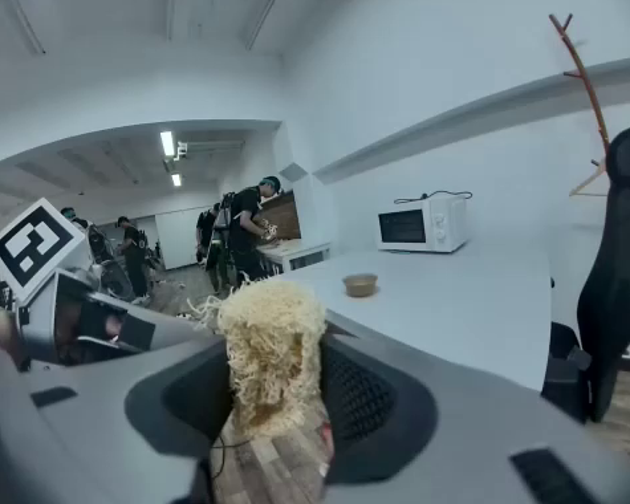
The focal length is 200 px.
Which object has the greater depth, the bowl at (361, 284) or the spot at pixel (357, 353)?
the bowl at (361, 284)
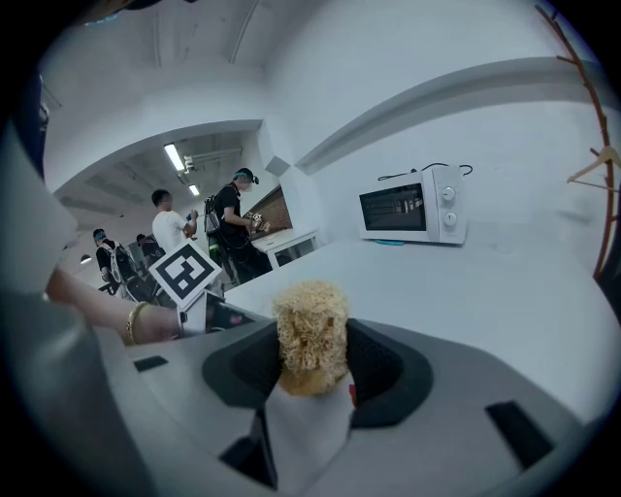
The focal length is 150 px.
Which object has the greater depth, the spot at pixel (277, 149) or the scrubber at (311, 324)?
the spot at pixel (277, 149)
